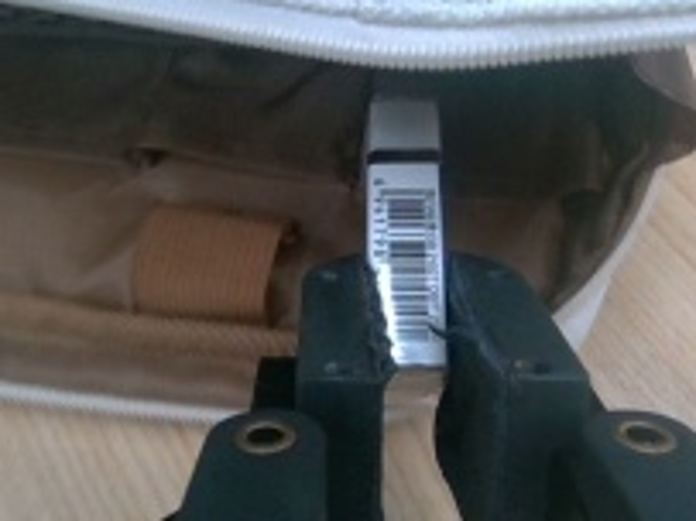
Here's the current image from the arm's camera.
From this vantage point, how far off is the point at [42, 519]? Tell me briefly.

It's about 13.0 cm away.

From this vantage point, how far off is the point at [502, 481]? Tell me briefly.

It's about 7.6 cm away.

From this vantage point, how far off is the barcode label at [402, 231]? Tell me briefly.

It's about 9.5 cm away.

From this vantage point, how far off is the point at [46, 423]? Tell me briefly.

It's about 13.8 cm away.

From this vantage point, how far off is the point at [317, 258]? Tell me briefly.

It's about 13.8 cm away.

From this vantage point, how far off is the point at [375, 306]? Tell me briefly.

It's about 9.1 cm away.

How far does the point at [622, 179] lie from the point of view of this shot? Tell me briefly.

The camera is 13.4 cm from the point at [622, 179].

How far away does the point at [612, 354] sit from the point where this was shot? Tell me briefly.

Close to 13.7 cm.

